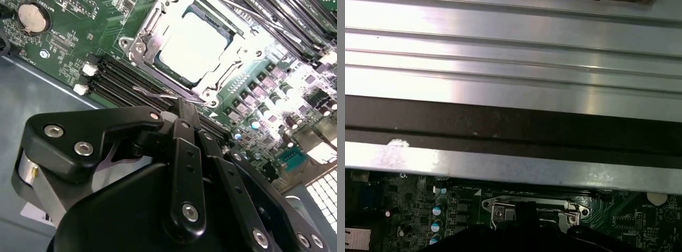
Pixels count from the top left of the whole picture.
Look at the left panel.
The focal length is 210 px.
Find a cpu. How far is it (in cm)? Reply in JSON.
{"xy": [196, 47], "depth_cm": 16.2}
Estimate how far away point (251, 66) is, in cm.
17.6
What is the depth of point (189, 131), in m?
0.12
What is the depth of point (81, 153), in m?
0.07
